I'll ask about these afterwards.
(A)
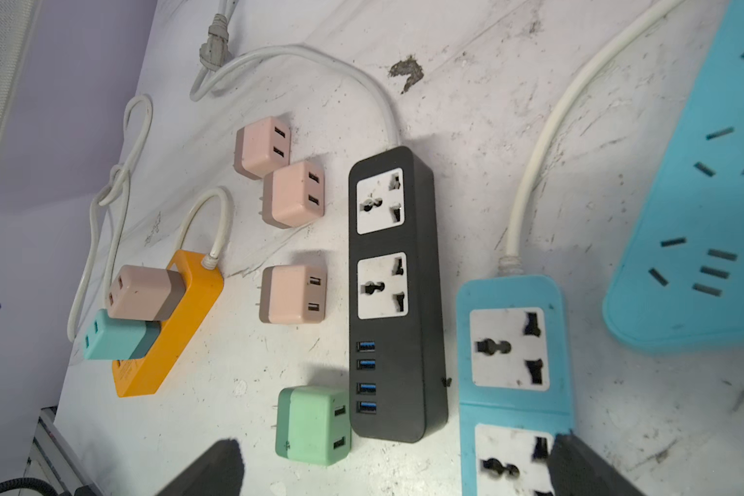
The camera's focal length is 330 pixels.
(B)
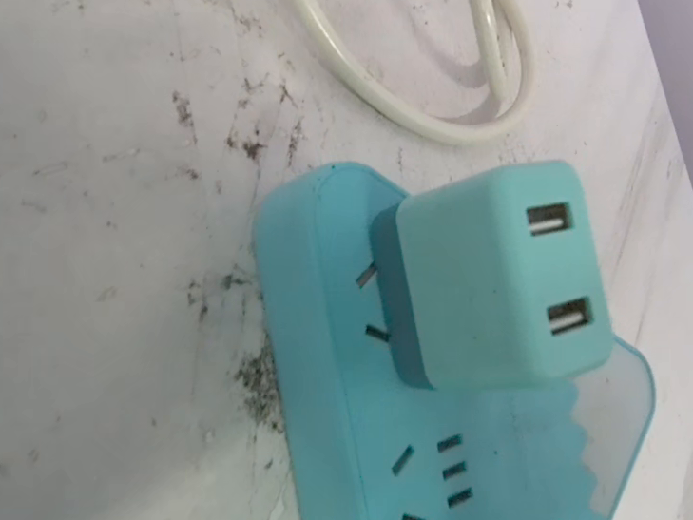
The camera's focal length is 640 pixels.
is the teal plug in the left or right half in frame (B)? right
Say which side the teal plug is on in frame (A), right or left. left
